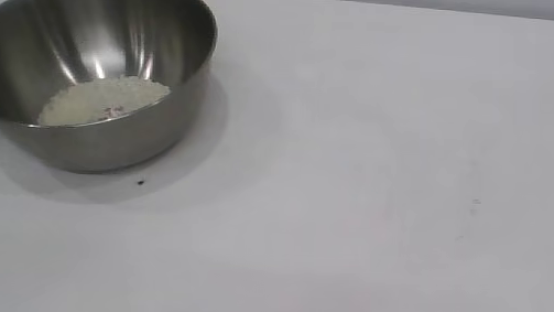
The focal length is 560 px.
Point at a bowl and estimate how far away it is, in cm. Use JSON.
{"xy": [62, 34], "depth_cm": 50.3}
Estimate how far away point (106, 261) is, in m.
0.389
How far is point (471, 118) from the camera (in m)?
0.489
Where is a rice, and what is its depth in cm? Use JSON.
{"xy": [104, 99], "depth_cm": 50.3}
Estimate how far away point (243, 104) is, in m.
0.504
